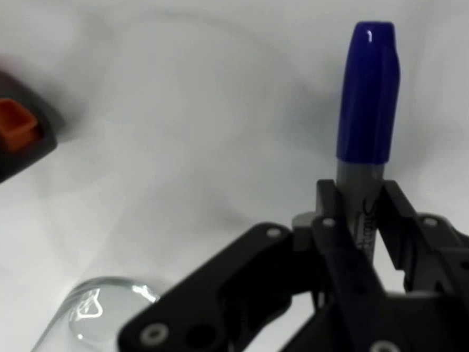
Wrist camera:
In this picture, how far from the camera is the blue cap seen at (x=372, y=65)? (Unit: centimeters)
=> Maybe 12.9 centimeters.
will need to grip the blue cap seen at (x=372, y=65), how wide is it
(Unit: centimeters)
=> Probably around 1.9 centimeters.
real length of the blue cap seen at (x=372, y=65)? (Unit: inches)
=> Somewhere around 1.9 inches.
